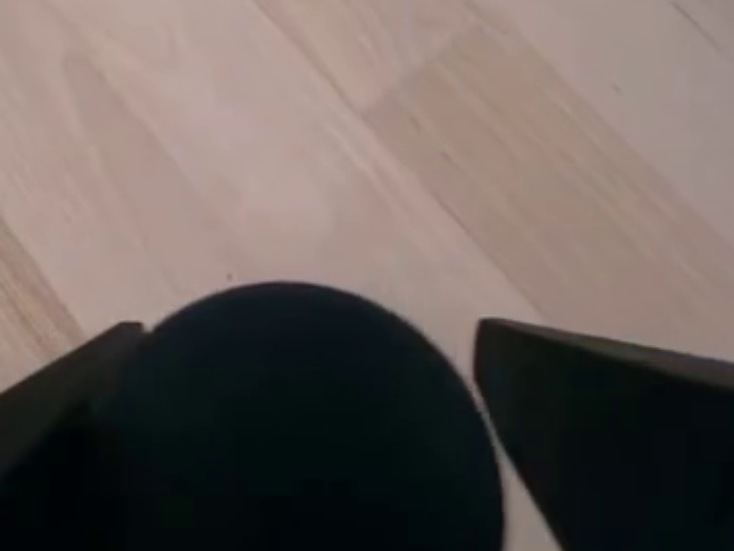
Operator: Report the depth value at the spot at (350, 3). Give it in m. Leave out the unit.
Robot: 0.184
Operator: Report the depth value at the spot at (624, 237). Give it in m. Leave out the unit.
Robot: 0.179
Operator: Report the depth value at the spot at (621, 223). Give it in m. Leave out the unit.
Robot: 0.180
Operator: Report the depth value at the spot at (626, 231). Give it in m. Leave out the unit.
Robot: 0.179
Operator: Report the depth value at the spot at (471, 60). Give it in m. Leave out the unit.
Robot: 0.183
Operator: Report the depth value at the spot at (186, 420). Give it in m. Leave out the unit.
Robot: 0.071
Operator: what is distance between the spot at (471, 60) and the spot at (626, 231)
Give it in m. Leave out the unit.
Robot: 0.059
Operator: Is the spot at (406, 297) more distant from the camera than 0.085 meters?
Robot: yes
